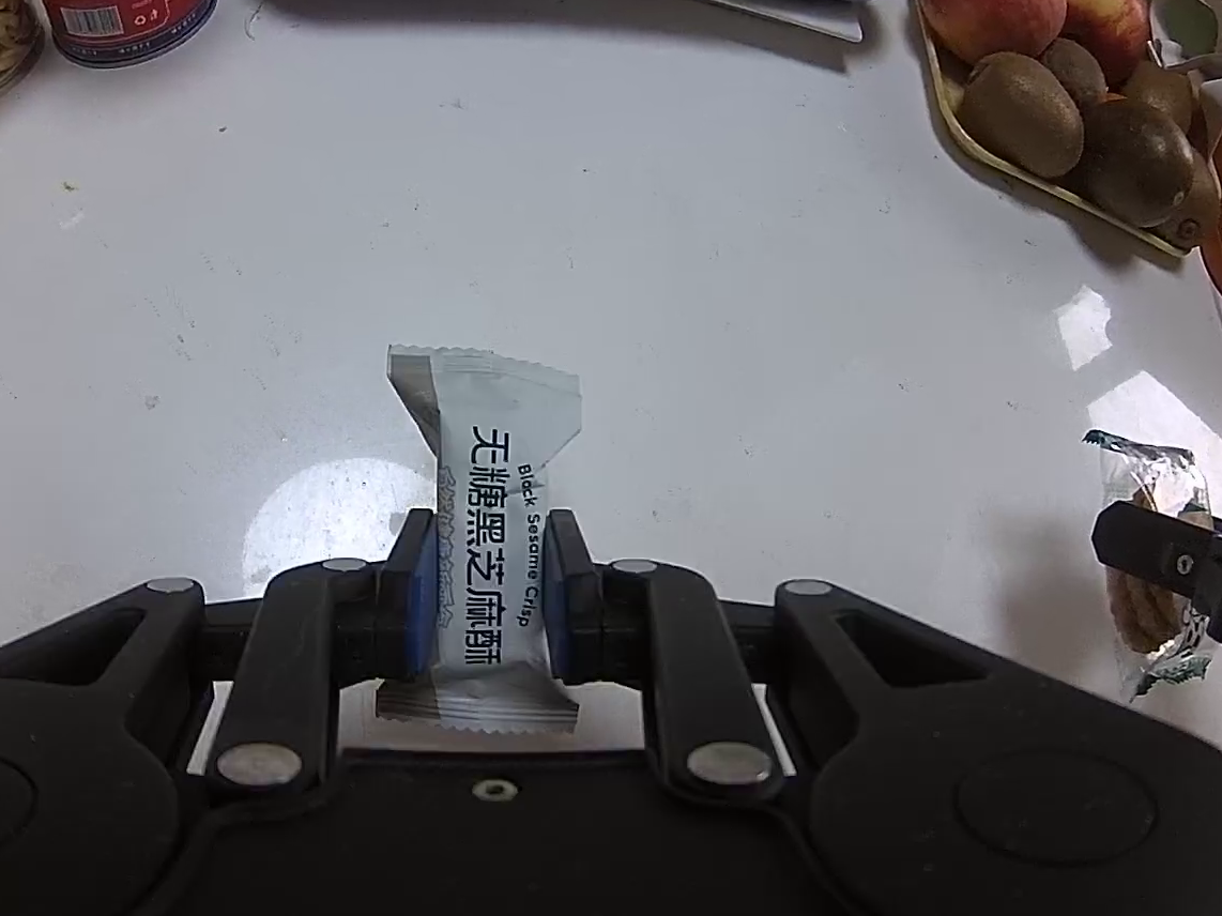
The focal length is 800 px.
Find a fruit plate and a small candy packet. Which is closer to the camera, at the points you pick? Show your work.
Fruit plate: pixel (945, 67), depth ≈ 31.6 cm
Small candy packet: pixel (492, 421), depth ≈ 13.7 cm
Comparison: 13.7 < 31.6
Closer to the camera: small candy packet
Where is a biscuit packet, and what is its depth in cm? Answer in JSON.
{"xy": [1152, 628], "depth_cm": 15.8}
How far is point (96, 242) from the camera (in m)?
0.231
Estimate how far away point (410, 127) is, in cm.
26.5
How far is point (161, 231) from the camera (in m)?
0.236
